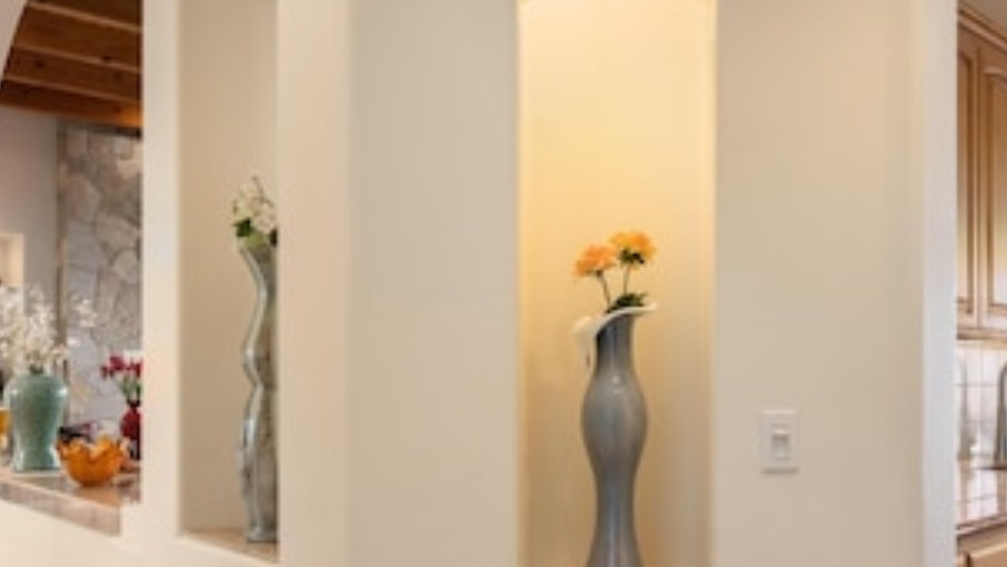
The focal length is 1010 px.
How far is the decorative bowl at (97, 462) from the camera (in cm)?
376.4
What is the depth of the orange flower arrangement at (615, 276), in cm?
213.5
